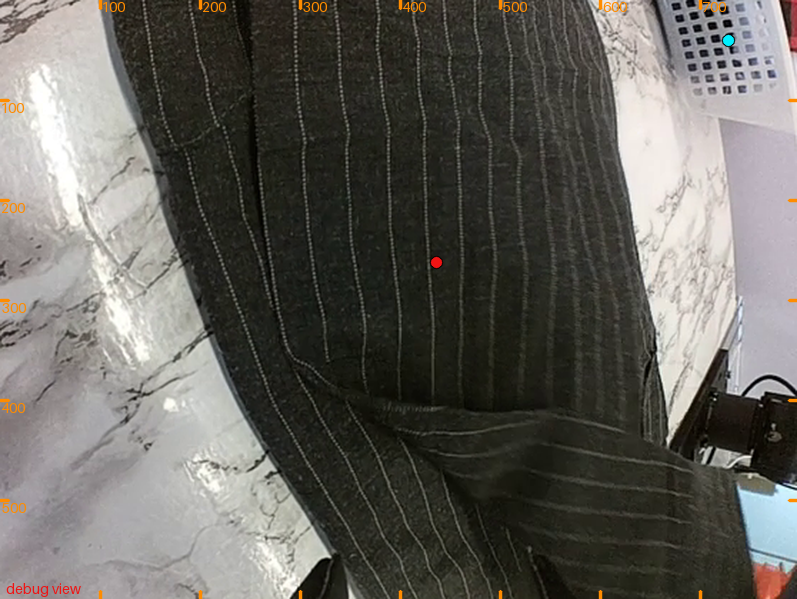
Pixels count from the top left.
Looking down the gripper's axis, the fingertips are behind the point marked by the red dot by 3.2 in.
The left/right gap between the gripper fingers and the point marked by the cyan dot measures 8.8 in right.
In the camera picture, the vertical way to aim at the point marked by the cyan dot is up.
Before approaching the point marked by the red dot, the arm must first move 0.0 in right and 1.7 in up.
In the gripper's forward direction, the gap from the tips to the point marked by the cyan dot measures 10.8 in.
